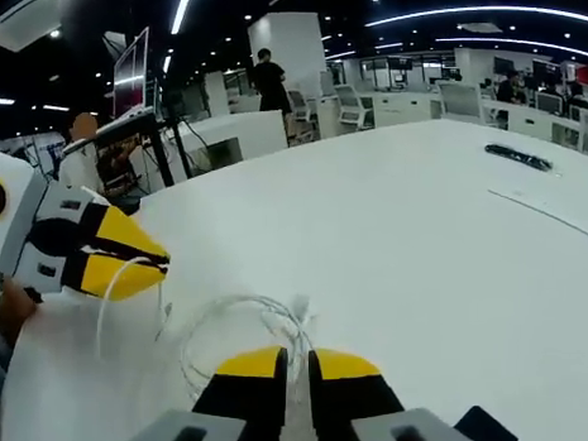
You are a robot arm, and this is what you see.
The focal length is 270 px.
**Length of the straight line joining the point at (364,19) and the bench at (425,252)? Round it. Write numbers in words.**
Two hundred thirty-nine inches.

**Judging from the image, how far is the point at (183,33) from the earphones at (235,332)? Round it. Write numbers in words.**
Two hundred seventeen inches.

**Between the point at (230,265) and the point at (206,140), what's the distance? Round it. Write numbers in words.**
Seventy-three inches.

**Roughly how much farther back than the bench at (425,252) is the point at (206,140)? Round it. Write numbers in words.**
Sixty-five inches.

**For this image, determine the depth of the earphones at (235,332). Round it. Write numbers in words.**
Six inches.

**From the point at (450,297), how far is the point at (210,314)? Round it. Write numbers in words.**
Seven inches.

**Estimate depth: the point at (183,33). Round it. Write numbers in words.**
One hundred forty-nine inches.

